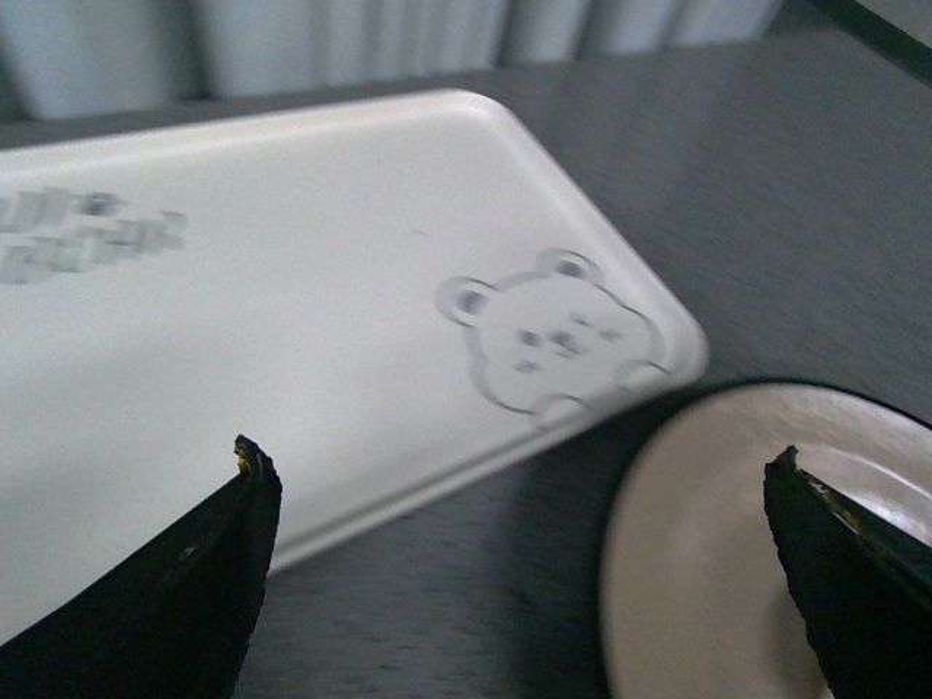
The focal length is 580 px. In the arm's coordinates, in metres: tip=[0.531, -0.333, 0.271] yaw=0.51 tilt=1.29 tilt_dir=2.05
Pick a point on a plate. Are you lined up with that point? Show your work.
Plate: pixel (701, 618)
Spot straight below the gripper: (433, 689)
Gap right in the image ≈ 0.093 m
Gap up in the image ≈ 0.021 m
Image right, in the arm's axes = (cos(yaw), sin(yaw)) = (cos(0.51), sin(0.51)) = (0.873, 0.488)
Image up, in the arm's axes = (-sin(yaw), cos(yaw)) = (-0.488, 0.873)
Move = gap right × image right + gap up × image up = 0.093 × (0.873, 0.488) + 0.021 × (-0.488, 0.873) = (0.071, 0.064) m
Target = tip + move = (0.531, -0.333) + (0.071, 0.064) = (0.602, -0.269) m
Length of the move = √(0.071² + 0.064²) = 0.096 m
Lined up (within 0.02 m)? 0.096 ≥ 0.02, so no
